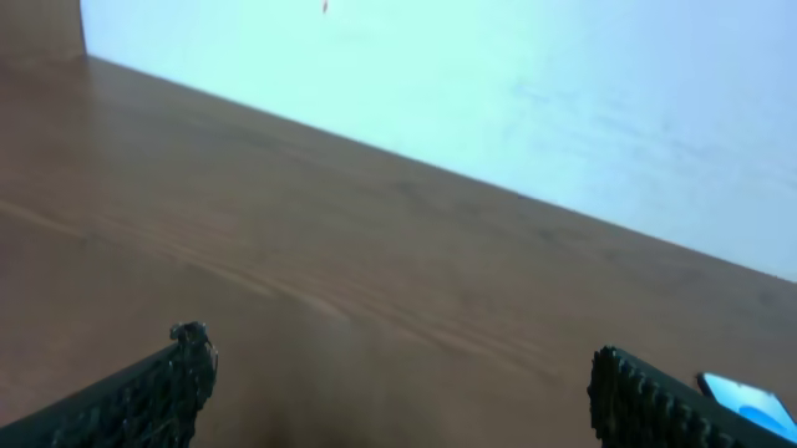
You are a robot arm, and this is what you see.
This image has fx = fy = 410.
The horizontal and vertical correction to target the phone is 31 cm right and 23 cm down.
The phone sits 36 cm from the camera.
